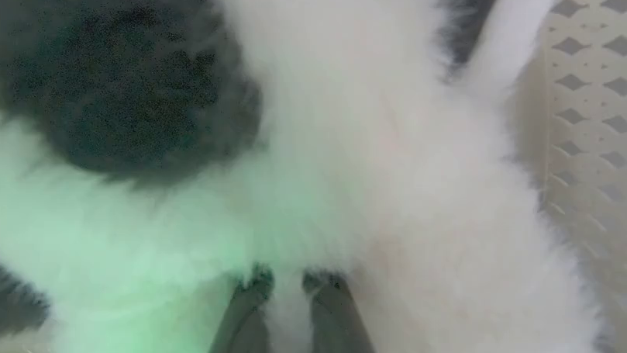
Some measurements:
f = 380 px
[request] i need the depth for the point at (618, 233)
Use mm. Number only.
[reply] 138
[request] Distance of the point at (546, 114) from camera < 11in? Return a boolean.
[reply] true
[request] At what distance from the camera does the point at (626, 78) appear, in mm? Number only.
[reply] 130
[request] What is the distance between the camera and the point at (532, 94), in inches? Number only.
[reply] 6.2
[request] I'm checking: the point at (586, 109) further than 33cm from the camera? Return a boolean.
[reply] false
